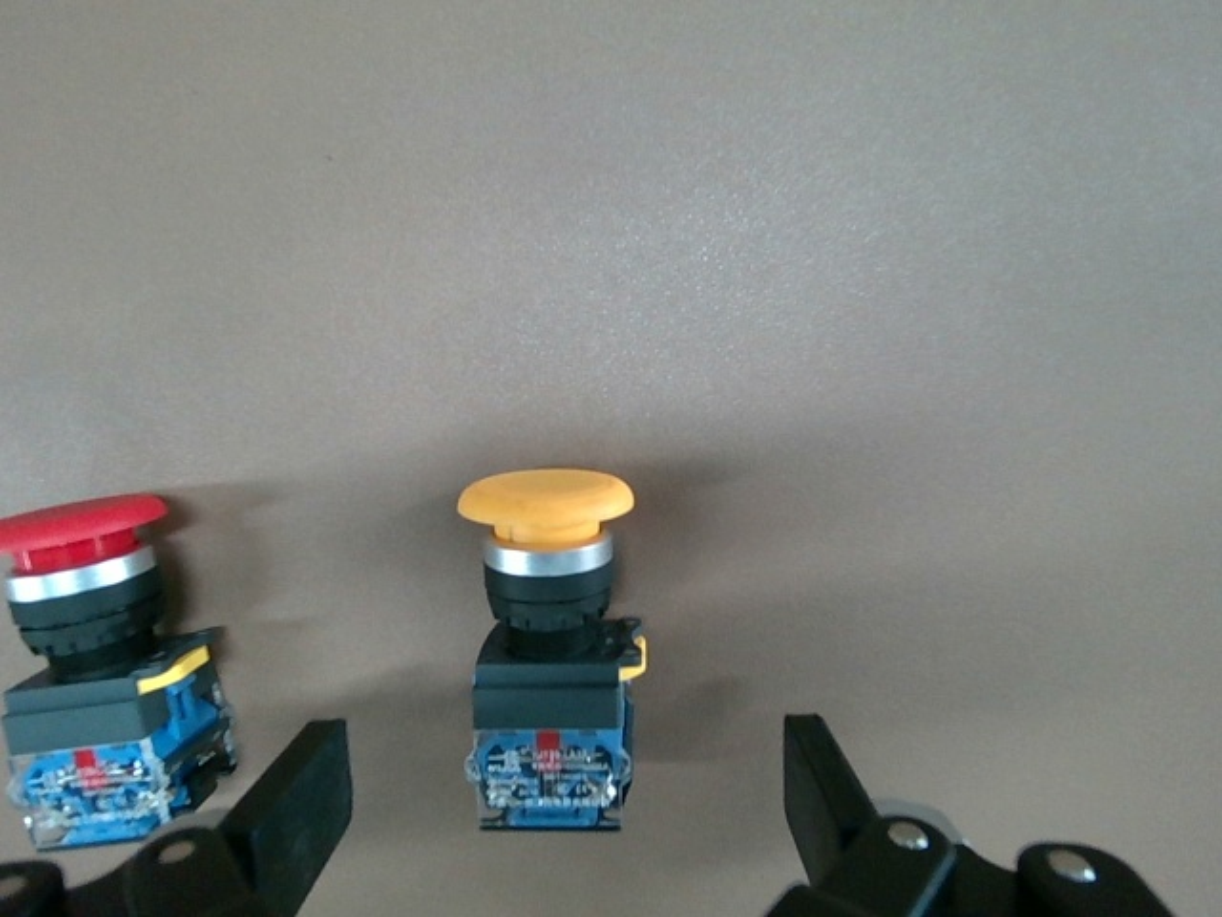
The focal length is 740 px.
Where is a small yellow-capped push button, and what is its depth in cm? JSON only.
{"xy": [548, 507], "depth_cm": 15.5}
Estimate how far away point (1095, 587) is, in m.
0.182
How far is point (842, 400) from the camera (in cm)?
17.9
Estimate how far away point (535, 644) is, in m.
0.163
